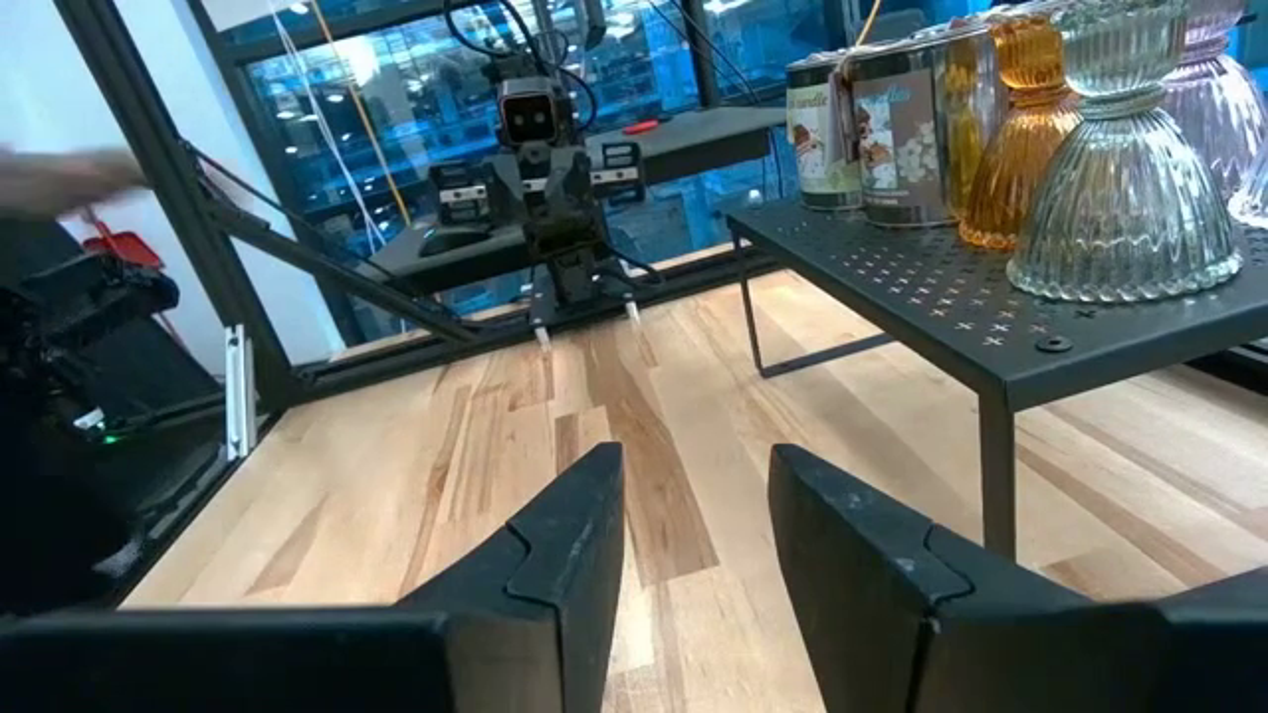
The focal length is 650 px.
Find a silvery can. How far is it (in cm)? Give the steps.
Pixel: (821, 127)
Edges: (808, 57), (835, 209)
Apparent size = √((835 - 808)² + (209 - 57)²) = 154 px
Physical size ≈ 8.7 cm
Depth = focal length × physical size / apparent size = 650 × 8.7 / 154 = 36.7 cm
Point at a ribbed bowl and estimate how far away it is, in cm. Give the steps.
Pixel: (1124, 240)
Edges: (1099, 121), (1130, 300)
Apparent size = √((1130 - 1099)² + (300 - 121)²) = 182 px
Physical size ≈ 6.0 cm
Depth = focal length × physical size / apparent size = 650 × 6.0 / 182 = 21.4 cm
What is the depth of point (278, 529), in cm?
48.3
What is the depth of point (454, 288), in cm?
104.5
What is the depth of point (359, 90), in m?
3.103
